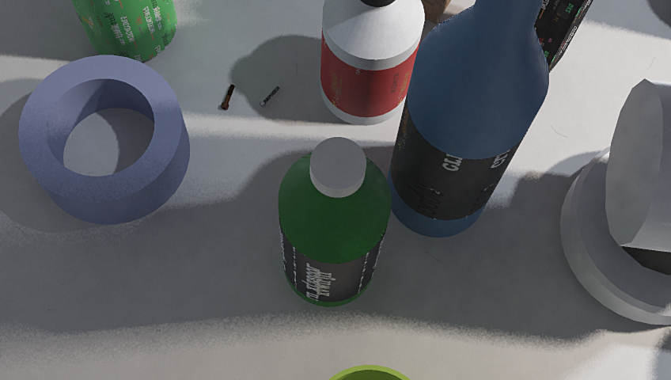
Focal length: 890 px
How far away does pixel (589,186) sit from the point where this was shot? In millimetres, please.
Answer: roughly 636 mm
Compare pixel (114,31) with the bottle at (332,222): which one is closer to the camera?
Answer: the bottle at (332,222)
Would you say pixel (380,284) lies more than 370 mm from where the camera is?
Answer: yes
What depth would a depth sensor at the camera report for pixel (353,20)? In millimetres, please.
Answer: roughly 579 mm
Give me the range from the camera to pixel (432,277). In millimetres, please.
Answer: roughly 645 mm
